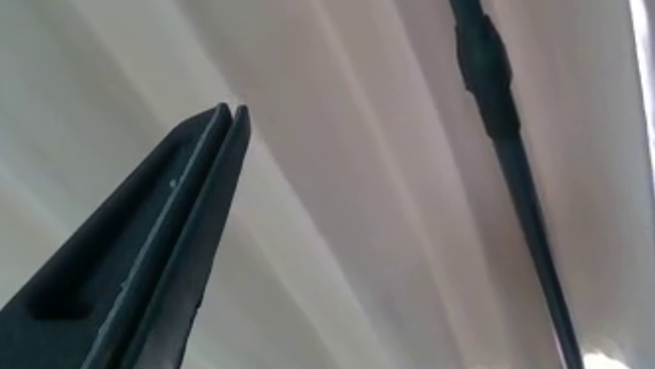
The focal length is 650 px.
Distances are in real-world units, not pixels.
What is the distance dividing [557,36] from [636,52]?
0.078m

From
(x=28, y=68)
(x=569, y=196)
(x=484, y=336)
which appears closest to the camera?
(x=28, y=68)

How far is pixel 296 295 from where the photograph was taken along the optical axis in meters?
0.900

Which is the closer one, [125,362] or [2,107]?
[125,362]

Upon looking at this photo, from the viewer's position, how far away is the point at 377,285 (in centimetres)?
85.4

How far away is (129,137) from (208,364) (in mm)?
386

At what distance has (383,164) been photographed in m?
0.752

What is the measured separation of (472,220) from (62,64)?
18.21 inches

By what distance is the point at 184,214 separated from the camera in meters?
0.126

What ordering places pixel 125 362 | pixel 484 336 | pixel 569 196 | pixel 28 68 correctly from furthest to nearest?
pixel 484 336 > pixel 569 196 > pixel 28 68 > pixel 125 362

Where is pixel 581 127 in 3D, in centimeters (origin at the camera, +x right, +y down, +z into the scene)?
(28.0, -6.3, 68.3)

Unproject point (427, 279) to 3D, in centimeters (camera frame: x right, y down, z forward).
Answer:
(13.9, 13.0, 89.5)

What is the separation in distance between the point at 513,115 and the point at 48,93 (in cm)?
44.4

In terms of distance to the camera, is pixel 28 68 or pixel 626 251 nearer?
pixel 28 68

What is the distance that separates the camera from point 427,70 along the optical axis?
2.063 feet

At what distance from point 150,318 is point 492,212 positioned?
699 millimetres

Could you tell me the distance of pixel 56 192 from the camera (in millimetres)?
721

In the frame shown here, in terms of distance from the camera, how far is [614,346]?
3.196 ft

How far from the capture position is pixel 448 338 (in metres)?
0.995

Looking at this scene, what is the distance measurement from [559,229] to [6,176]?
2.096ft

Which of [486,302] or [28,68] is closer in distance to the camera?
[28,68]

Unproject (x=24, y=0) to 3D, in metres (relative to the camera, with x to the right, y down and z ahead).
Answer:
(-0.258, -0.160, 0.597)

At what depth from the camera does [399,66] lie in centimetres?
63.4
